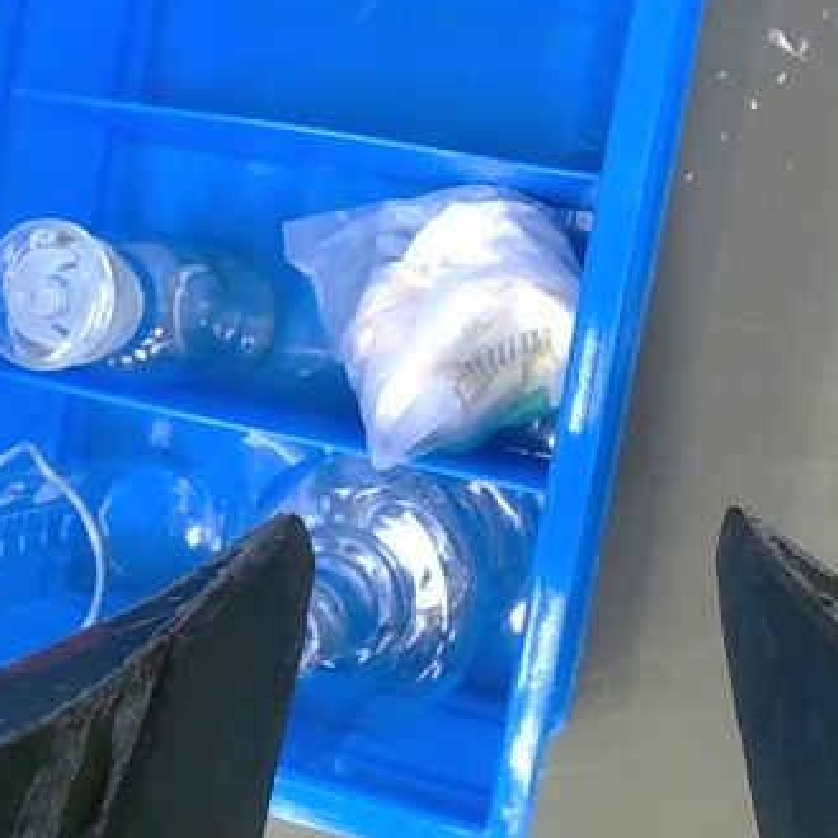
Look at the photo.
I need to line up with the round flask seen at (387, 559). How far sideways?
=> 1.5 in to the left to line up with the round flask seen at (387, 559).
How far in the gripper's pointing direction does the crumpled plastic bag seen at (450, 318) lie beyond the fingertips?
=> 4.4 in or so.
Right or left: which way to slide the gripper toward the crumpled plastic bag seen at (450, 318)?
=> The crumpled plastic bag seen at (450, 318)? left.
